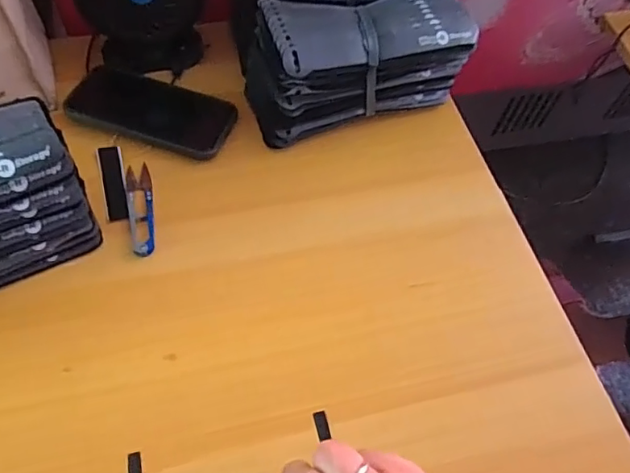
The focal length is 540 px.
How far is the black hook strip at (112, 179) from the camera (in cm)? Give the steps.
Edges: (107, 146), (120, 221)
True size ≈ 7.2 cm
Size in pixels = √((120 - 107)² + (221 - 146)²) = 76 px
Distance from the camera = focal length · true size / size in pixels = 540 · 7.2 / 76 = 51.2 cm
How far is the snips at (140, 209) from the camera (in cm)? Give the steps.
Edges: (142, 164), (150, 255)
True size ≈ 8.4 cm
Size in pixels = √((150 - 142)² + (255 - 164)²) = 91 px
Distance from the camera = focal length · true size / size in pixels = 540 · 8.4 / 91 = 49.8 cm
